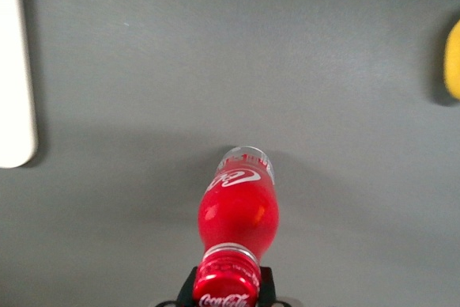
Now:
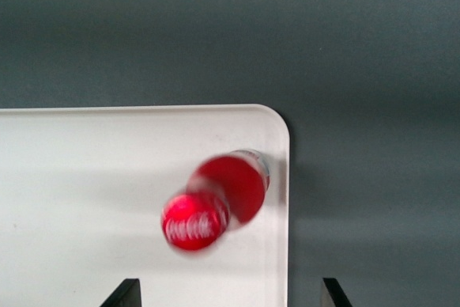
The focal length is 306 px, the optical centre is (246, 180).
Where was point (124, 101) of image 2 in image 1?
out of view
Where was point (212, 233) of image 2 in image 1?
moved
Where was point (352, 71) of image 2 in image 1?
out of view
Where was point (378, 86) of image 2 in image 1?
out of view
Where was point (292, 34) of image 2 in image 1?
out of view
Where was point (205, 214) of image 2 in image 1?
moved
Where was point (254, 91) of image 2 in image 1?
out of view
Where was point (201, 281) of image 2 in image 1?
out of view
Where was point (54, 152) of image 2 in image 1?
out of view
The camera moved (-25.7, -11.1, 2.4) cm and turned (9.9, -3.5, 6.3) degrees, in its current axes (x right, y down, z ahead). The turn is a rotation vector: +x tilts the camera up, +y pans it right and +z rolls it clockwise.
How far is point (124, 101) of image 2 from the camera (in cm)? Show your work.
In image 1: out of view, so can't triangulate
Depth by eye ≈ 31.0 cm
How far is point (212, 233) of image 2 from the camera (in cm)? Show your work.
In image 1: it moved, so can't triangulate
Depth by eye ≈ 13.0 cm
